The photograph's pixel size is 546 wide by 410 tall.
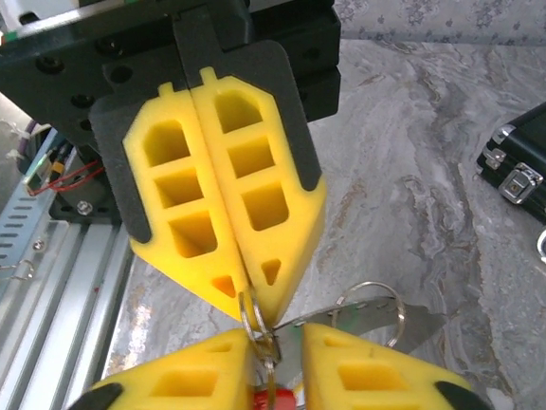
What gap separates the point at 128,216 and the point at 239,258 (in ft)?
0.096

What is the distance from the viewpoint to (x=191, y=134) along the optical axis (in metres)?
0.092

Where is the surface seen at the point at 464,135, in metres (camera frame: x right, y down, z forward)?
(0.235, -0.086, 0.451)

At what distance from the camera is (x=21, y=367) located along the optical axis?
27.3 cm

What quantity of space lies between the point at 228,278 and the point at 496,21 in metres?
0.723

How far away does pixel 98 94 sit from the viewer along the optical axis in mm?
111

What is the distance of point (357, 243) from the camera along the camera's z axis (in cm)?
34.9

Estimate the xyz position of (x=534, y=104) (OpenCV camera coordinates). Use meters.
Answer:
(0.355, -0.136, 0.495)

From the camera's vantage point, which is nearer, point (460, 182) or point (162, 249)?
point (162, 249)

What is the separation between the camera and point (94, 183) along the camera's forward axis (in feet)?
1.227

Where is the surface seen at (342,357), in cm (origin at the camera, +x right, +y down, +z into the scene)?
(1.4, 3.0, 7.3)

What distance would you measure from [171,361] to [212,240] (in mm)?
35

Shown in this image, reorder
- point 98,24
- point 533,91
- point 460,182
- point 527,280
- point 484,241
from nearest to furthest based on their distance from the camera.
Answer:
point 98,24
point 527,280
point 484,241
point 460,182
point 533,91

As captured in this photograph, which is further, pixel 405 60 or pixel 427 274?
pixel 405 60

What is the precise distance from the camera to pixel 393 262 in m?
0.338

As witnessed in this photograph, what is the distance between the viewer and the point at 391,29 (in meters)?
0.621

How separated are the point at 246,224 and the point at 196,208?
1.3cm

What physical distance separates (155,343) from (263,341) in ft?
0.753

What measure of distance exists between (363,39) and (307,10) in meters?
0.572

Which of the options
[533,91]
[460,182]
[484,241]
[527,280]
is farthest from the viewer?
[533,91]

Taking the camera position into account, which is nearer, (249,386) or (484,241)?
(249,386)

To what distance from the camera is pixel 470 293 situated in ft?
1.051

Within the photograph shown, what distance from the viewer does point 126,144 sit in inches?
3.62
